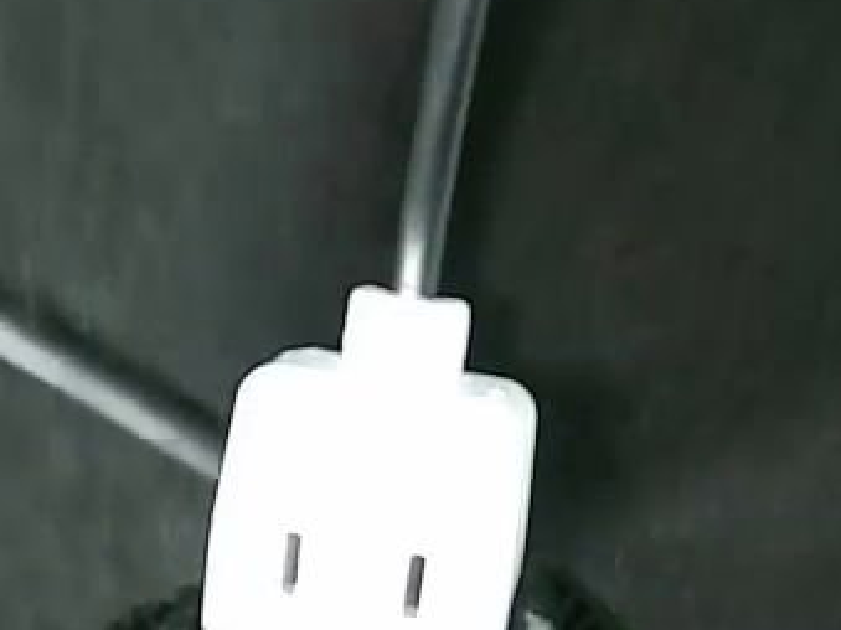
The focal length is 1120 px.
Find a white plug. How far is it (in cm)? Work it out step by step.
Position in the image: (375, 484)
Endpoints: (209, 550), (513, 601)
Apparent size = sqrt((513 - 209)^2 + (601 - 550)^2) = 308 px
True size ≈ 3.1 cm
Distance = focal length * true size / apparent size = 1120 * 3.1 / 308 = 11.3 cm
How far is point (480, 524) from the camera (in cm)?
11.1
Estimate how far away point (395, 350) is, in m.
0.108
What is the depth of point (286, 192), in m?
0.116
